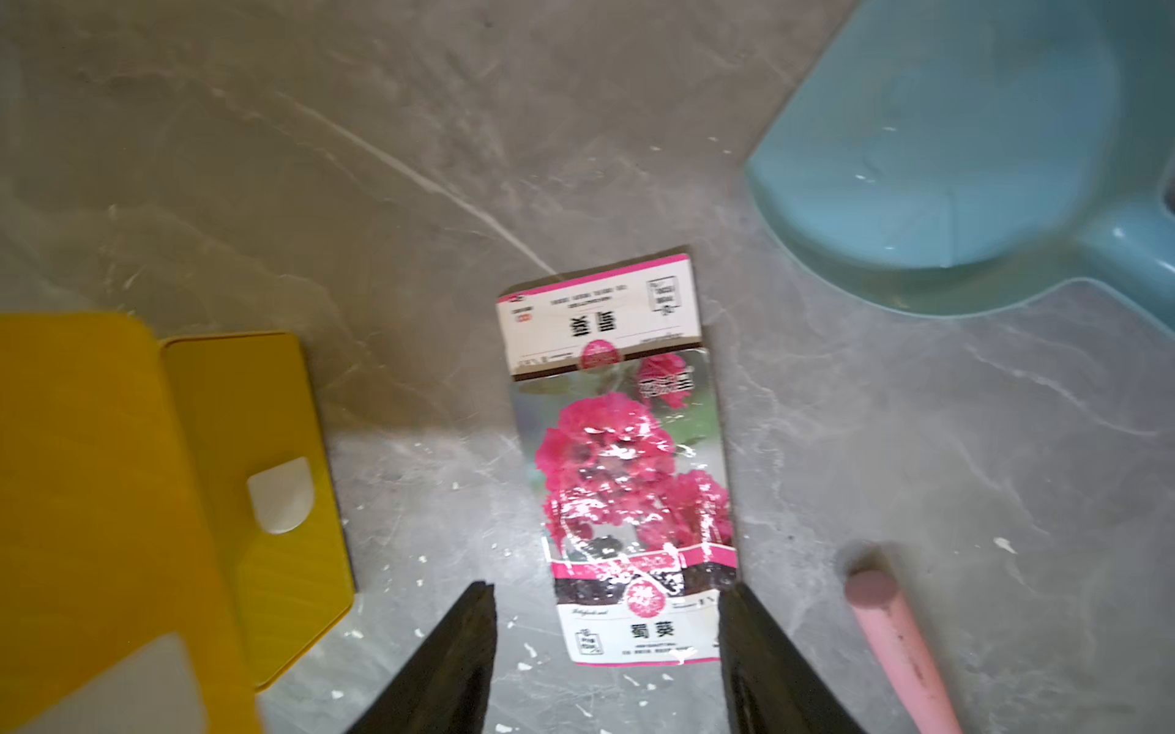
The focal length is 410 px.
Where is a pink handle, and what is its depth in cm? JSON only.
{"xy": [875, 597], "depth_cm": 20.3}
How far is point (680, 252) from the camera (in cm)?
21.7
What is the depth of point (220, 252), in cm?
28.1
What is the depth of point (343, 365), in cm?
27.3
